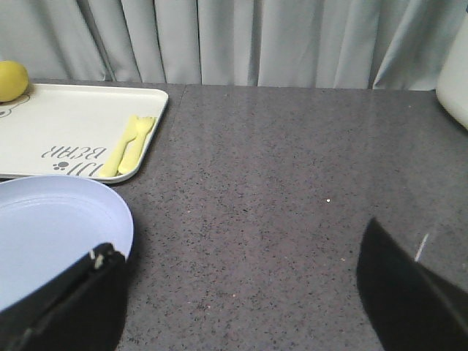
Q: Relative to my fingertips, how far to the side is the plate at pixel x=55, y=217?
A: 20.5 centimetres left, approximately.
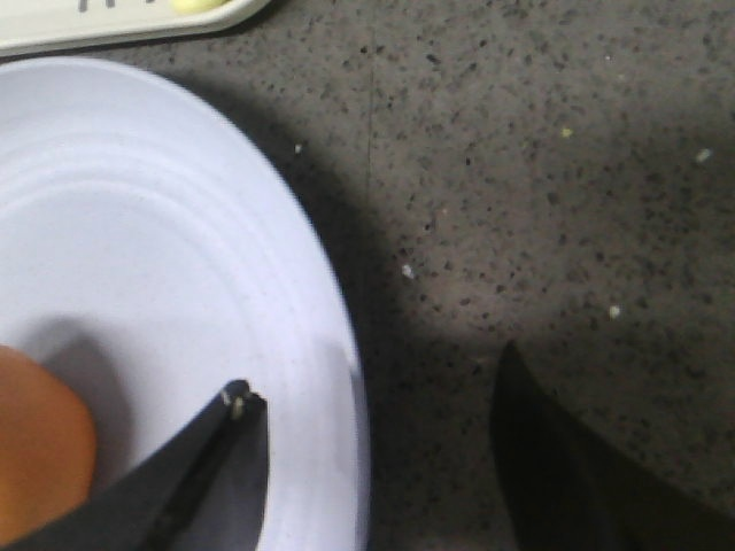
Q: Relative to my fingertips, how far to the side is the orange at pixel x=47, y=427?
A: 8.7 centimetres left, approximately.
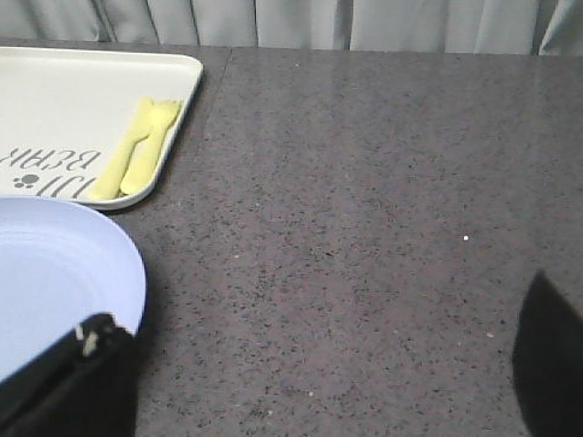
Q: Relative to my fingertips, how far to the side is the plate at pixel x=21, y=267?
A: 20.3 centimetres left, approximately.
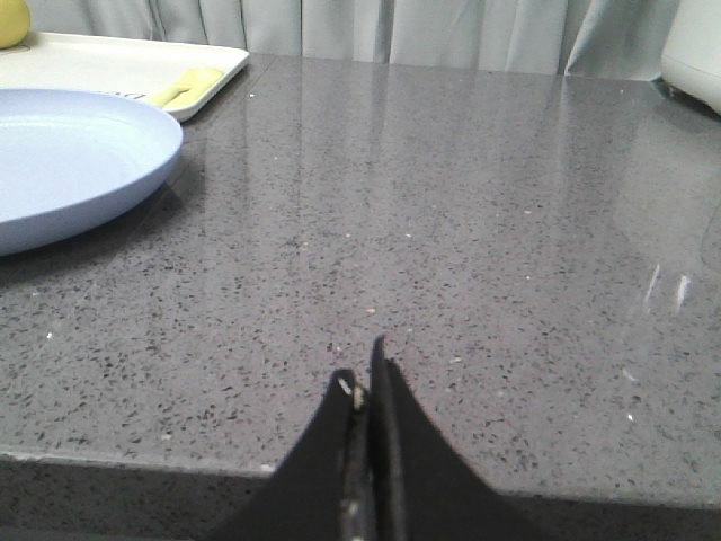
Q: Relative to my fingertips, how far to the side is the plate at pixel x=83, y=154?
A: 18.8 centimetres left, approximately.
